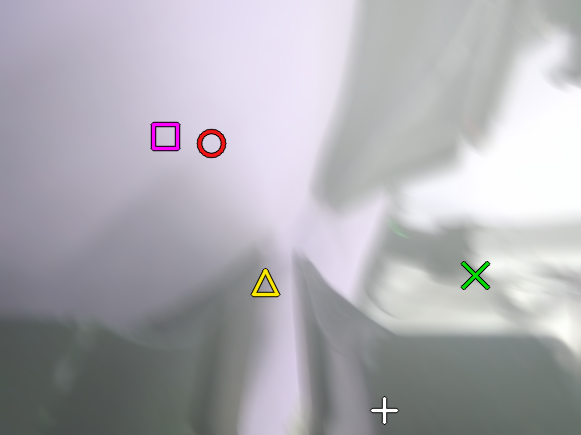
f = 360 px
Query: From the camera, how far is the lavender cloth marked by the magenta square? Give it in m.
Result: approx. 0.100 metres
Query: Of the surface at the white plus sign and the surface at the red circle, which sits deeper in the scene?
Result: the surface at the red circle
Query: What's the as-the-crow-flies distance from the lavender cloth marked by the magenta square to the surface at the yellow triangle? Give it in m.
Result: approx. 0.079 metres
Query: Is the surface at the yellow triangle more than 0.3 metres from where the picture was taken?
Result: nope
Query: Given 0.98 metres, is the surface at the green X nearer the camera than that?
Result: yep
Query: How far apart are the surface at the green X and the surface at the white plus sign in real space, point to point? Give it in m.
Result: approx. 0.543 metres
